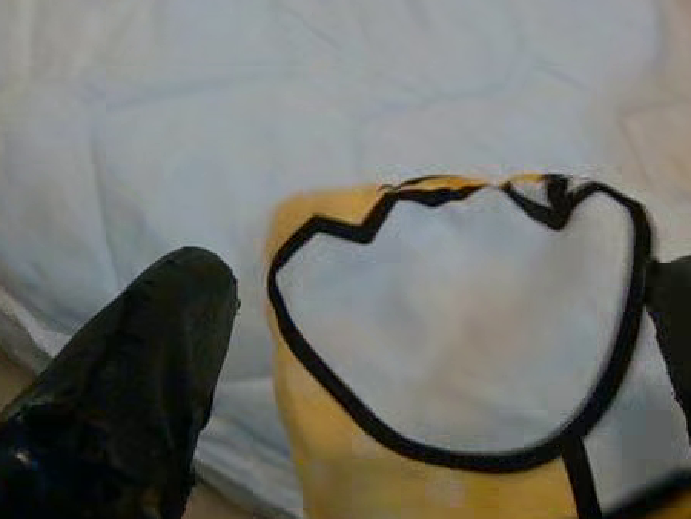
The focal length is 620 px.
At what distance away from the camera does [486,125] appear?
0.230m

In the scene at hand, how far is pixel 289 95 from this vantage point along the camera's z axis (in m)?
0.246

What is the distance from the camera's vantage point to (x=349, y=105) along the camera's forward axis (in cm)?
24.1

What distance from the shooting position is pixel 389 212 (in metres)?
0.189

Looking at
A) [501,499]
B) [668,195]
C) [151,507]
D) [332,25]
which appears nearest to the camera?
[151,507]

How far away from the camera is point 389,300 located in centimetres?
17.9

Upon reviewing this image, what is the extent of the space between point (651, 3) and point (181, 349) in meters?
0.261

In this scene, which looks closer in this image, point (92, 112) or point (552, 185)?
point (552, 185)

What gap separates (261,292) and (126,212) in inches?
2.58

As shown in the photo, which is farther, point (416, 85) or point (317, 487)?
point (416, 85)

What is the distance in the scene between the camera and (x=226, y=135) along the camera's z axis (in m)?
0.242

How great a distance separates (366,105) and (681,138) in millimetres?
121

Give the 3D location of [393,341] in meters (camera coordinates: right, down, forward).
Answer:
(0.014, 0.023, 0.174)

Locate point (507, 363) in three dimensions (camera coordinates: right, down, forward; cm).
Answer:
(4.2, 2.7, 15.7)

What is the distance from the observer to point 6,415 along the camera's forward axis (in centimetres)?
6.5

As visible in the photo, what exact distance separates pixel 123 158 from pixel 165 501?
20.1cm

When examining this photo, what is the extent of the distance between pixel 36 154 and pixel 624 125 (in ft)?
0.769

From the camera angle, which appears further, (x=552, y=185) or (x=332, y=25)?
(x=332, y=25)

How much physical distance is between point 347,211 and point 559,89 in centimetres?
10.8

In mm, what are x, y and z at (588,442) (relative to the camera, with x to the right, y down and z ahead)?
(58, 44, 143)

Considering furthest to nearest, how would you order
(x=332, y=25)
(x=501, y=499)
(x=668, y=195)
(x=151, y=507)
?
(x=332, y=25) → (x=668, y=195) → (x=501, y=499) → (x=151, y=507)

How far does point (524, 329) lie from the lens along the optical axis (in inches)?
6.22

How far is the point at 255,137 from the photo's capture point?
24.0 centimetres
